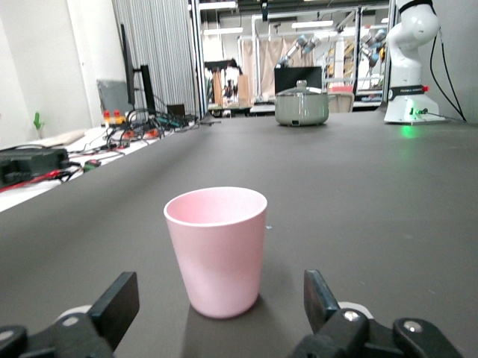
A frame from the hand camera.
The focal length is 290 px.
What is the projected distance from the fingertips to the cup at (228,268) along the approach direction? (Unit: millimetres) 32 millimetres
